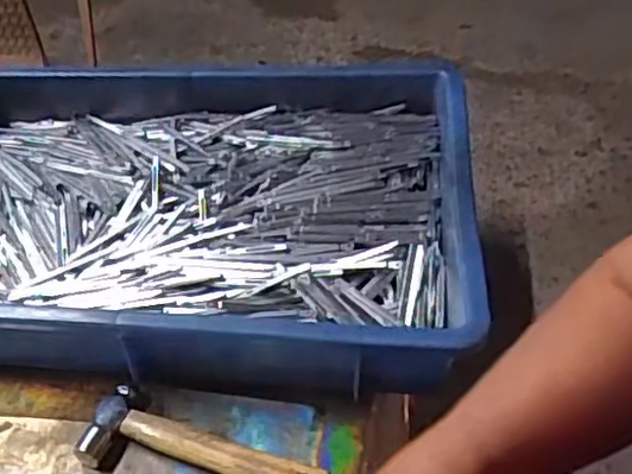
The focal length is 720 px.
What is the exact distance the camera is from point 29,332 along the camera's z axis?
16.85 inches

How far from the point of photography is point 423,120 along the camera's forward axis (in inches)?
23.61

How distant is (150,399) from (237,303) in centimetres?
8.8

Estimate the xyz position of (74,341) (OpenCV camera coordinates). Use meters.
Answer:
(-0.155, 0.066, 0.438)

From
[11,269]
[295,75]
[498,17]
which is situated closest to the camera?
[11,269]

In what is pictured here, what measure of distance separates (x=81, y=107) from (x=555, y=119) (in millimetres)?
1036

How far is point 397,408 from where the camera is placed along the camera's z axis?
0.491m

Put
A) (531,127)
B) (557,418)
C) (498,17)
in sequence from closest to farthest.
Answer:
(557,418)
(531,127)
(498,17)

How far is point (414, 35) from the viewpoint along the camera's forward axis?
1684 mm

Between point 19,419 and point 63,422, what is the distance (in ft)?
0.101

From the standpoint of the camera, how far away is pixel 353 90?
1.994 feet

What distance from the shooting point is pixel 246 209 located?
0.542 m

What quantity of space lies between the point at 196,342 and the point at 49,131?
0.299 m

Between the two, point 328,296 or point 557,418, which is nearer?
point 557,418

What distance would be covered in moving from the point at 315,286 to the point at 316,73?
202 millimetres

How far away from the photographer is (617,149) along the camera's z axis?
1.404 m

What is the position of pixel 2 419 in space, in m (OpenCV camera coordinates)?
(-0.211, 0.123, 0.449)

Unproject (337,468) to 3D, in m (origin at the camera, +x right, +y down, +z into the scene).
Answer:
(0.012, 0.148, 0.452)

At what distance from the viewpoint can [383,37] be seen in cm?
168.0

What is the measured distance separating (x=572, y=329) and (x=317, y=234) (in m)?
0.201

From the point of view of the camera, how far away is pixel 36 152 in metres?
0.612

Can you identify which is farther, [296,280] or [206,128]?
[206,128]

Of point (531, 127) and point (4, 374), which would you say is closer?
point (4, 374)
